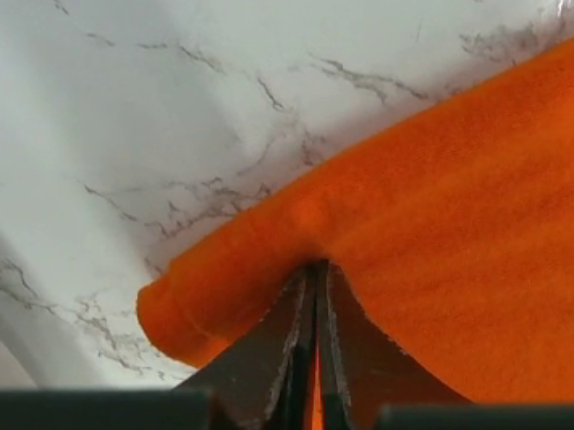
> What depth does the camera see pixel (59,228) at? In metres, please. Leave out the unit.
0.148
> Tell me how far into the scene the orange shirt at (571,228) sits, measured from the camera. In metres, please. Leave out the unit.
0.144
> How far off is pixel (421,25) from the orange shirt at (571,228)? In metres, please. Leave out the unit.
0.060
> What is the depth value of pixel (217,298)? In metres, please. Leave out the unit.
0.145
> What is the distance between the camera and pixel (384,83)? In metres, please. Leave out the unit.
0.130
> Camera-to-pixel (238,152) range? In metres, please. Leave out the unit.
0.138
